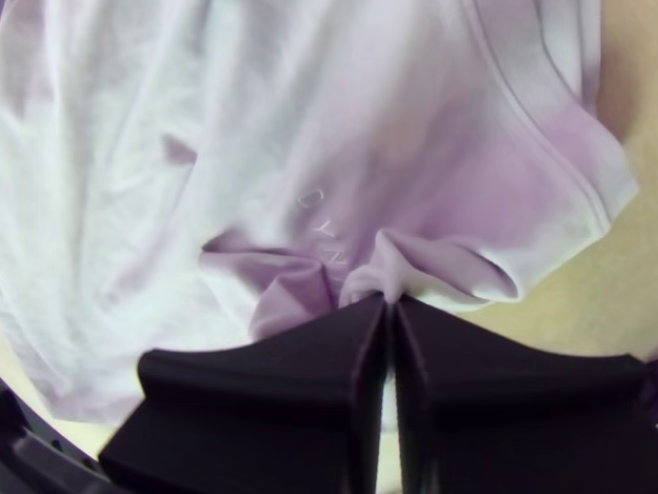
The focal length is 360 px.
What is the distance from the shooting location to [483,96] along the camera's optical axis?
0.113 meters

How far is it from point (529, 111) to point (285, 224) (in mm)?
108

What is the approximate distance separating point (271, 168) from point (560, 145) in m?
0.114

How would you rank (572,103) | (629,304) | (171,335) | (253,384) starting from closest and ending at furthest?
(253,384), (572,103), (629,304), (171,335)

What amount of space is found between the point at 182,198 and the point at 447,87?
0.403 feet

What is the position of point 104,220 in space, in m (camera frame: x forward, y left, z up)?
(0.176, 0.128, 0.011)

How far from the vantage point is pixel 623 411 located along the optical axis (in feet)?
0.104

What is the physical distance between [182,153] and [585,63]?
0.171m

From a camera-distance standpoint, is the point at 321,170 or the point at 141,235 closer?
the point at 321,170

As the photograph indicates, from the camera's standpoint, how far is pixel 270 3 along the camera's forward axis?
4.07 inches

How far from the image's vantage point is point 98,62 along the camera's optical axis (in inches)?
4.76

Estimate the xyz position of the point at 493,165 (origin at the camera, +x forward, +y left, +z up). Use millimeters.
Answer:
(124, -61, 30)

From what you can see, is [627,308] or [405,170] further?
[627,308]

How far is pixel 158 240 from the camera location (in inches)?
6.93

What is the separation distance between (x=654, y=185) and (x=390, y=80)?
14.2cm

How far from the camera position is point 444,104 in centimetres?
11.7

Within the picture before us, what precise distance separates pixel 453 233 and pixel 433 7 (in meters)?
0.084

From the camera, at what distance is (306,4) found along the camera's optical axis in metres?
0.103

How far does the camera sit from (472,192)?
129mm

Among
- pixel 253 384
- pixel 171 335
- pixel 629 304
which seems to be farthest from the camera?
pixel 171 335

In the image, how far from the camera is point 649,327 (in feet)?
0.574

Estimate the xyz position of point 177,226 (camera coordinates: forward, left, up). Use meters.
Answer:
(0.167, 0.075, 0.008)

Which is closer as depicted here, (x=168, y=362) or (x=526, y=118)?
(x=168, y=362)
